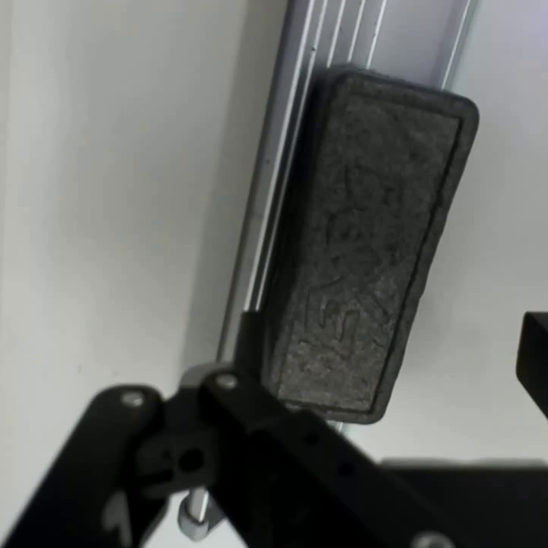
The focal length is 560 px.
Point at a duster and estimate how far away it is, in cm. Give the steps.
Location: (377, 243)
Endpoints: (278, 225), (429, 267)
Span in the image = sqrt((429 - 278)^2 + (267 - 225)^2) = 157 px
True span: about 5.5 cm
Distance from the camera = focal length * true span / span in the image = 560 * 5.5 / 157 = 19.6 cm
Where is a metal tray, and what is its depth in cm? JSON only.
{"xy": [358, 33], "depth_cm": 20.4}
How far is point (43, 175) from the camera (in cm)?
35.9
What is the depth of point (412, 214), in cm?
19.0
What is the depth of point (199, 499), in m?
0.221
